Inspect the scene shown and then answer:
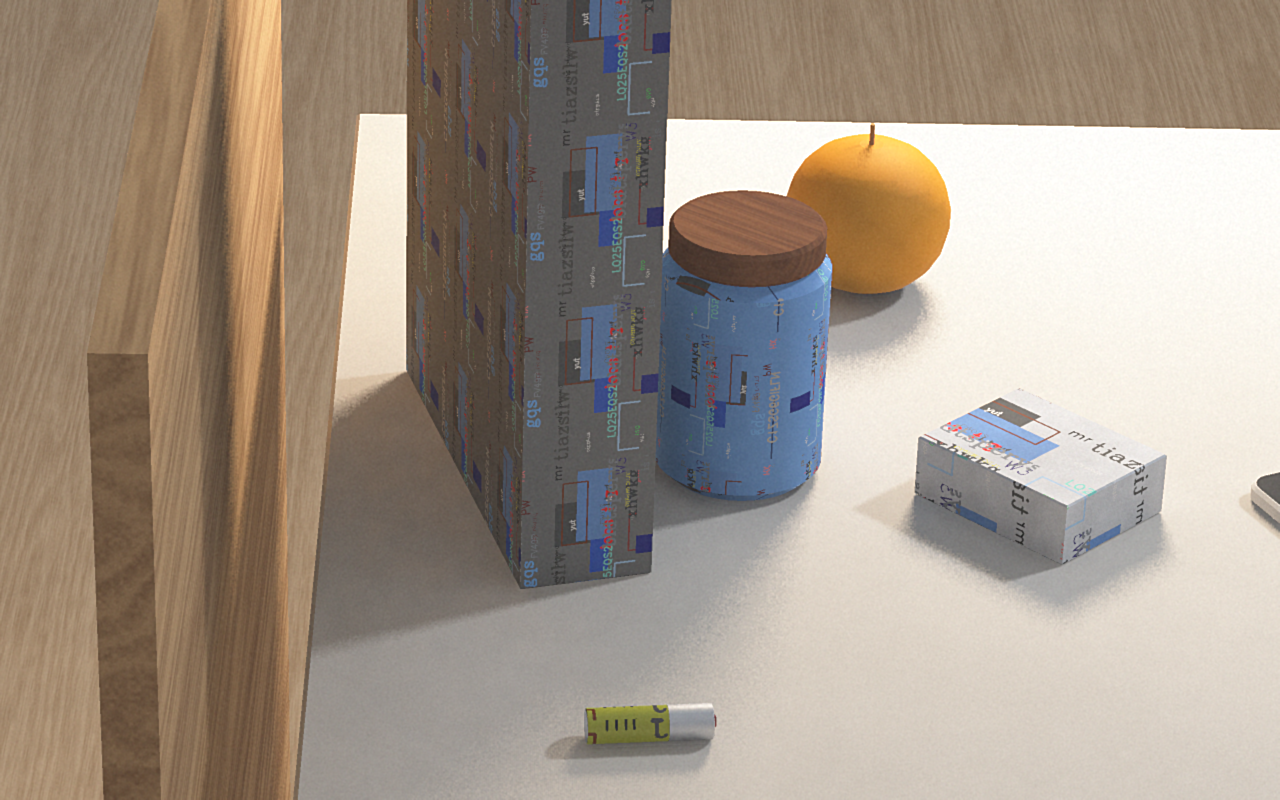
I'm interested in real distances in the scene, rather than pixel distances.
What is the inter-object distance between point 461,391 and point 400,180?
0.304 meters

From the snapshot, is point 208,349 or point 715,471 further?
point 715,471

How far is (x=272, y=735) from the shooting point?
2.171 meters

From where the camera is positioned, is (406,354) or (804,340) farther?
(406,354)

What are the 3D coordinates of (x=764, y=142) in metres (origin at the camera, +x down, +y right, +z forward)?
(-0.131, 0.063, 2.141)

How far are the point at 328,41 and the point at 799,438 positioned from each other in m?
2.590

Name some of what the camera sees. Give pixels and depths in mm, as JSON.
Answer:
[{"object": "box", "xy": [1040, 475], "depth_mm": 1782}]

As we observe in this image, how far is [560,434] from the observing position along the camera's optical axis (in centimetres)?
171.2

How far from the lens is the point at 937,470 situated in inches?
71.18

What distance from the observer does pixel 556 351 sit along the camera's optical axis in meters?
1.693

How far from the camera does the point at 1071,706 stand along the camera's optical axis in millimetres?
1675

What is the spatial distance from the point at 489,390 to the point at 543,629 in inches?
4.26

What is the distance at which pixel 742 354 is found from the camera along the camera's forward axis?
5.818ft

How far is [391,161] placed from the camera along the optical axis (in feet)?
6.914

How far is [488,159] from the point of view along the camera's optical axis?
1.712 m

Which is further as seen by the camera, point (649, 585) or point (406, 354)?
point (406, 354)

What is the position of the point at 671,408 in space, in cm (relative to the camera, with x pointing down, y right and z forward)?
(0.4, 1.4, 180.4)

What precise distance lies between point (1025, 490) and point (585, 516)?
0.190 meters
